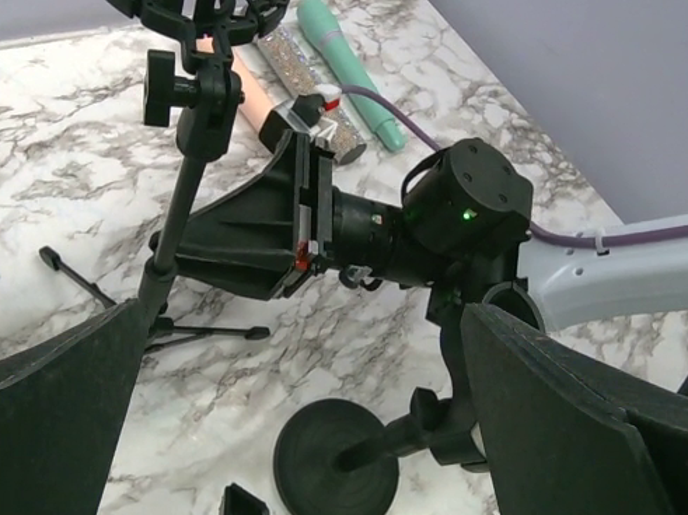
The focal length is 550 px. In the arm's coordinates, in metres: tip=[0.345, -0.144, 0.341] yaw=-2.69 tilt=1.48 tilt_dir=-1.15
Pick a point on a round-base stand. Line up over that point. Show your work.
Round-base stand: at (336, 503)
Going straight down, the gripper lands at: (159, 508)
Offset right in the picture ≈ 0.135 m
Offset up in the picture ≈ 0.011 m
Picture right, in the arm's axes = (cos(yaw), sin(yaw)) = (cos(-2.69), sin(-2.69)) = (-0.900, -0.436)
Picture up, in the arm's axes = (-sin(yaw), cos(yaw)) = (0.436, -0.900)
Move = offset right × picture right + offset up × picture up = 0.135 × (-0.900, -0.436) + 0.011 × (0.436, -0.900) = (-0.117, -0.069) m
Goal = tip + move = (0.345, -0.144) + (-0.117, -0.069) = (0.228, -0.213) m
Distance to move = √((-0.117)² + (-0.069)²) = 0.136 m
Lined up already (within 0.02 m)? 0.136 ≥ 0.02, so no
